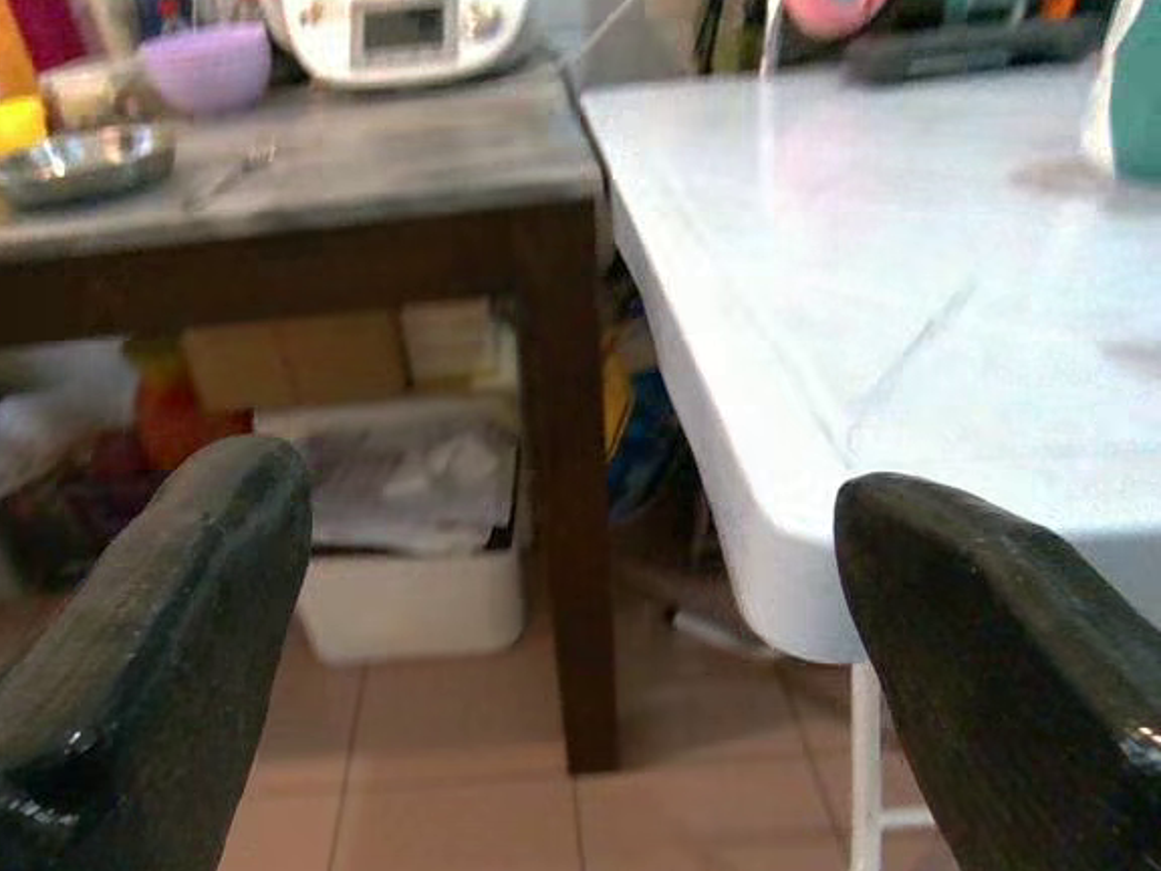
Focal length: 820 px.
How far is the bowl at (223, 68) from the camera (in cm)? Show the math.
Actual span ~ 12.9 cm
Opposite edges: (150, 82), (271, 59)
Span in the image = sqrt((271 - 150)**2 + (82 - 59)**2) = 123 px
Distance from the camera = focal length * actual span / span in the image = 820 * 12.9 / 123 = 86.0 cm
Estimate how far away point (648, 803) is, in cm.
92.1
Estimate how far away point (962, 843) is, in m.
0.076
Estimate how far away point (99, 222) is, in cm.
57.9
